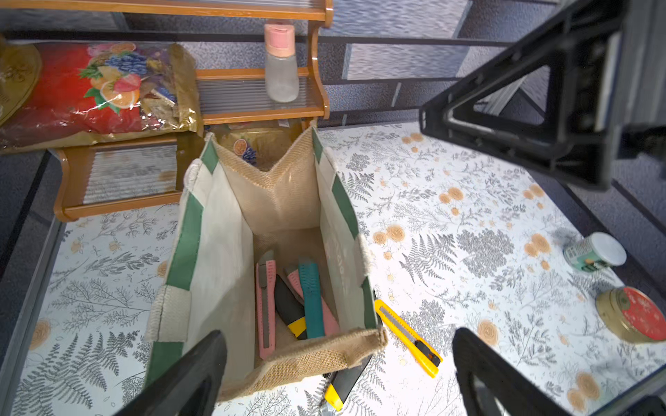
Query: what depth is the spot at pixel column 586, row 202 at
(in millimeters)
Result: The spot at pixel column 586, row 202 sits about 640 millimeters away.
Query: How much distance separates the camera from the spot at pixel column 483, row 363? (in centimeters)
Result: The camera is 7.5 centimeters from the spot at pixel column 483, row 363.
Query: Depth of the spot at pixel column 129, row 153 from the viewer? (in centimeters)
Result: 51.8 centimeters or so.
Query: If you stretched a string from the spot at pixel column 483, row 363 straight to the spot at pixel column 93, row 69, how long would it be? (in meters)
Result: I'd say 0.521 meters.
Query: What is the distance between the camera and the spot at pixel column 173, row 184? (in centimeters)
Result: It's about 49.9 centimeters away.
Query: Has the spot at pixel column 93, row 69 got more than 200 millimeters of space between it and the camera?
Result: yes
